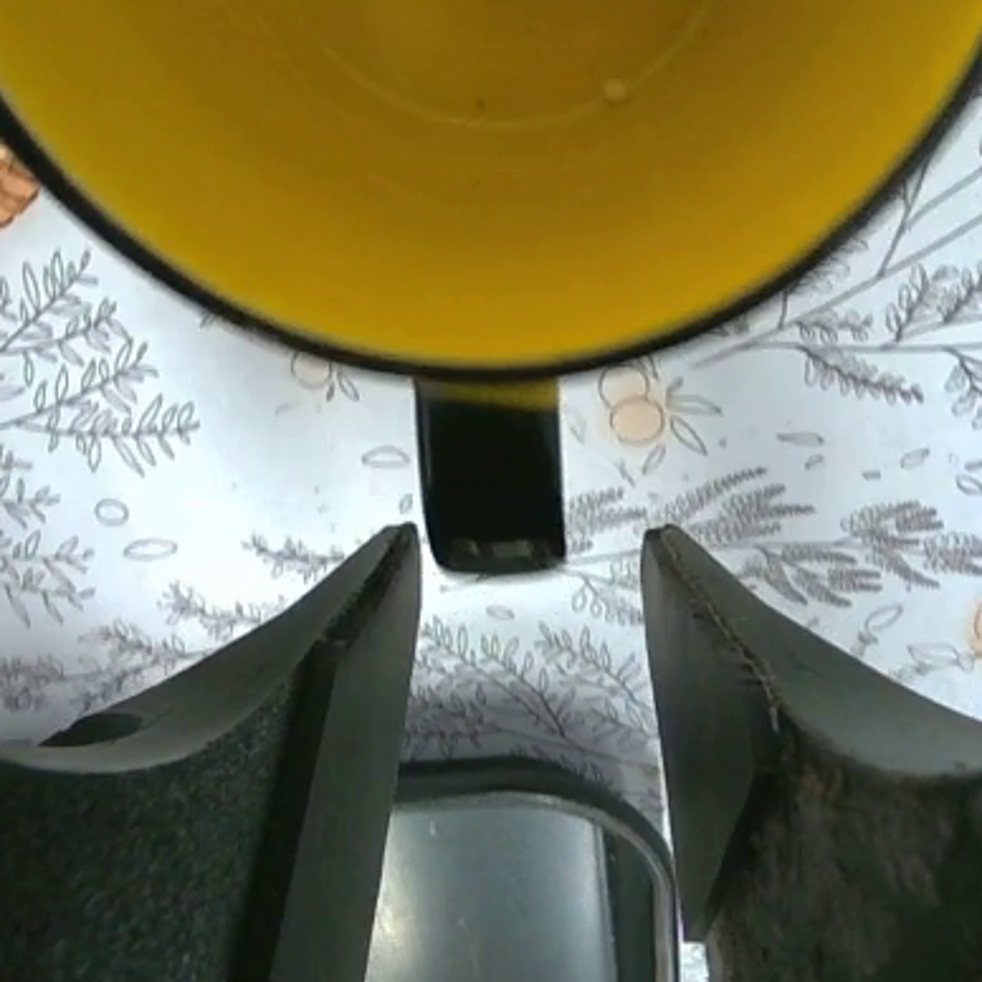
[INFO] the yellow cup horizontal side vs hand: left
